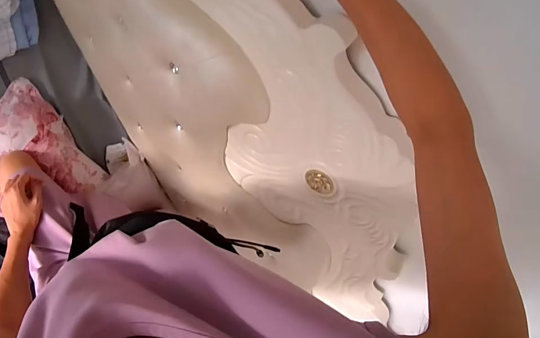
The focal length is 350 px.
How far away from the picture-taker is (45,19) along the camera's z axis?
675 mm

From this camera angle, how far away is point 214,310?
0.866 feet

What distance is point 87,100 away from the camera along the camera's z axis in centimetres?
79.0

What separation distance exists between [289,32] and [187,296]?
33.2cm

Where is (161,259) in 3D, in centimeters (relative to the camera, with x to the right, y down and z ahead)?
(-10.4, 9.3, 32.5)

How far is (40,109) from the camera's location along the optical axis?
2.203 feet

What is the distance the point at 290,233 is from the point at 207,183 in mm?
216

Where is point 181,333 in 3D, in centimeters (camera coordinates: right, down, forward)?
(-5.8, 12.3, 22.7)

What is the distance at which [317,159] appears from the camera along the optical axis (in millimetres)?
559

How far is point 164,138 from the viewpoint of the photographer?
739 millimetres

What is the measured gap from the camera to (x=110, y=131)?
836 millimetres

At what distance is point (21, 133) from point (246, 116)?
0.510 meters

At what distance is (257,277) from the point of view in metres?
0.276

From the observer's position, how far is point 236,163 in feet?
2.323

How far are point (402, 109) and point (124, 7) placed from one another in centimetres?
48.8

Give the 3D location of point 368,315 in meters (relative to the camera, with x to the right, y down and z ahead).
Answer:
(0.256, 0.371, 0.794)
